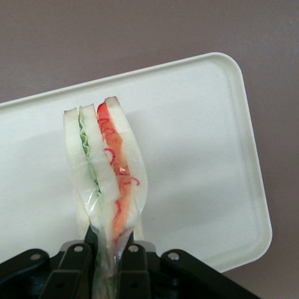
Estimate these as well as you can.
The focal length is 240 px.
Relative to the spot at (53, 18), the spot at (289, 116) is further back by 0.072 m.
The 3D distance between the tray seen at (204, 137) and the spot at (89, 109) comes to 0.157 m.
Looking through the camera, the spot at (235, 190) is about 0.317 m away.
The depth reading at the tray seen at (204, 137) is 0.302 m.
